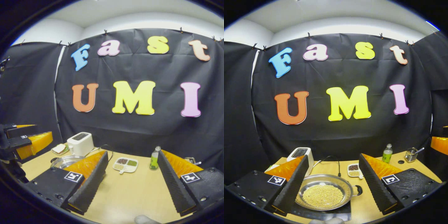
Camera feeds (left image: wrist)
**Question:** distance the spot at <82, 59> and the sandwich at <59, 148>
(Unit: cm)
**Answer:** 105.4 centimeters

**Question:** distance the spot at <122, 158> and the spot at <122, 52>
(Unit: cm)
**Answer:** 105.5 centimeters

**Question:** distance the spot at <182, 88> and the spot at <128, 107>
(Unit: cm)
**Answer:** 48.7 centimeters

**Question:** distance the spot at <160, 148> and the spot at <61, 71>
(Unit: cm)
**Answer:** 141.0 centimeters

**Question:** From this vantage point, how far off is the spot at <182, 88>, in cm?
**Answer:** I'd say 62.3 centimeters.

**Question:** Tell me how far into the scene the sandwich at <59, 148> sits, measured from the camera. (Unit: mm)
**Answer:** Depth: 723 millimeters.

